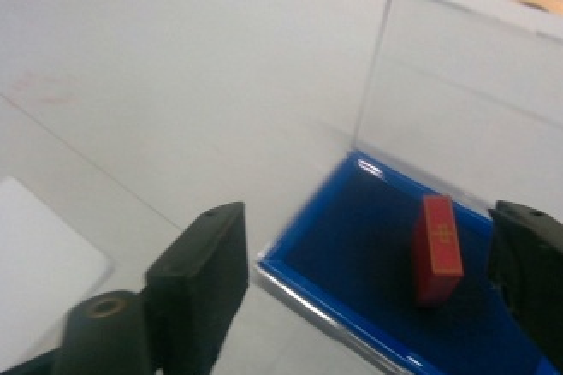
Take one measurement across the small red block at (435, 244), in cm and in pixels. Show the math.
Actual size ≈ 4.5 cm
Endpoints: (431, 195), (441, 302)
Size in the image = √((441 - 431)² + (302 - 195)²) = 107 px
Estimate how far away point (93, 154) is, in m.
0.239
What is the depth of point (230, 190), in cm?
21.9
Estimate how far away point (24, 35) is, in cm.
30.8
